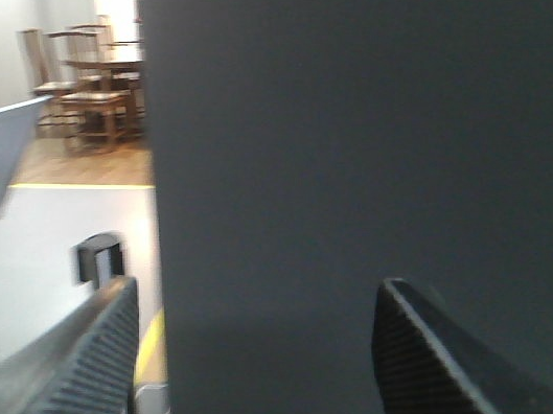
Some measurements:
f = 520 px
Question: I'd like the distance from the camera to the spot at pixel (309, 277). I need it in cm. Leave out the unit.
Answer: 39.1

Question: Depth to the spot at pixel (125, 361), please. I need it in cm. Leave out the unit.
Answer: 10.7

Question: How much distance separates the camera from the spot at pixel (363, 143)? I need it in cm. Leave out the unit.
Answer: 37.9

Question: Of the spot at pixel (214, 396) and the spot at pixel (433, 19), which is a longer way from the camera?
Answer: spot at pixel (214, 396)

Question: How far away from the viewer does the spot at pixel (480, 159) sit? I need it in cm. Leave out the unit.
Answer: 36.2

